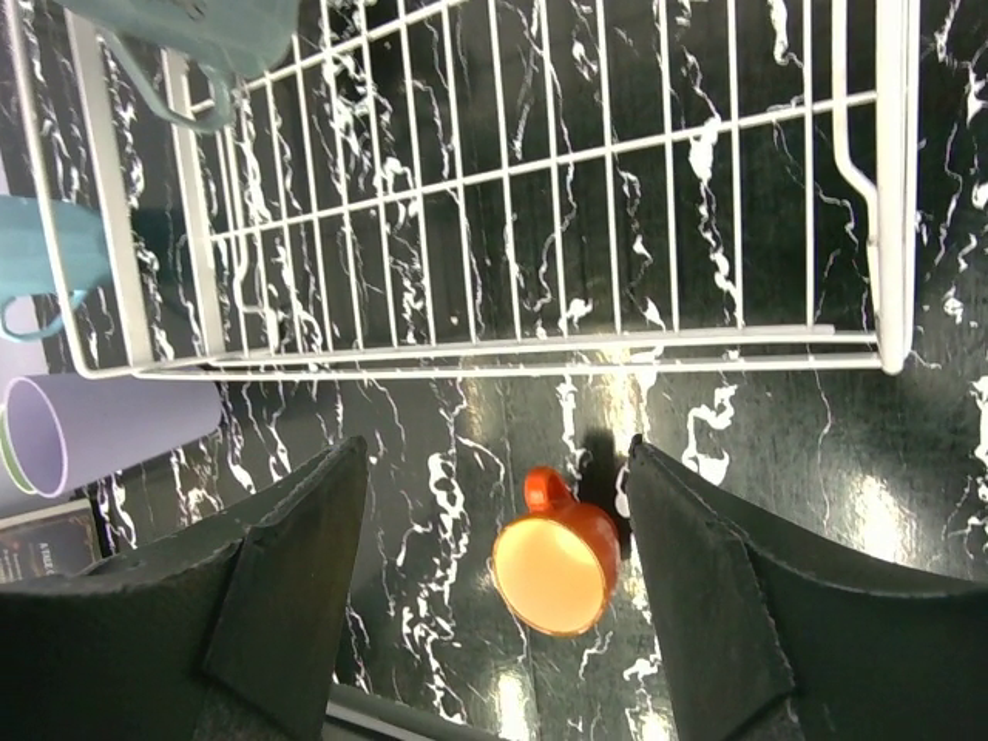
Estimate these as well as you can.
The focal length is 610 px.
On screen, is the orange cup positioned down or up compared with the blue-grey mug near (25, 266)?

down

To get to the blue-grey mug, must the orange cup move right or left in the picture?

left

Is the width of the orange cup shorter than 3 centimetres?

nope

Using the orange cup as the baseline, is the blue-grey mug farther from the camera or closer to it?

farther

